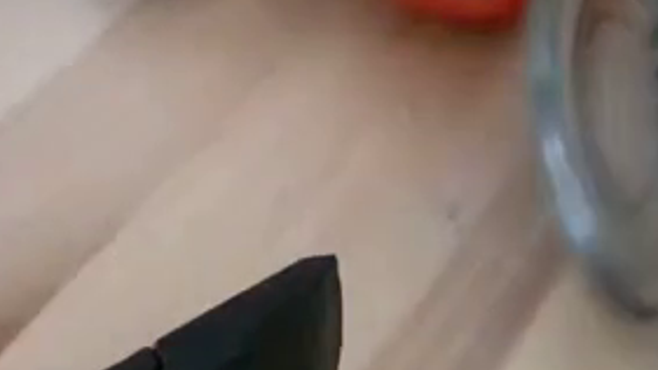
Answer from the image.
Q: Tell me how far it is between the spot at (x=134, y=270) and the spot at (x=22, y=275). (Unit: cm)
A: About 2.5 cm, straight-line.
Q: closer one? the spot at (x=591, y=364) / the spot at (x=22, y=275)
A: The spot at (x=591, y=364), I think.
Q: Depth of the spot at (x=249, y=310) from the viewer? (Unit: cm)
A: The spot at (x=249, y=310) sits about 8.9 cm away.
Q: For this image, determine the depth of the spot at (x=134, y=270). (Unit: cm)
A: It's roughly 18.8 cm from the lens.
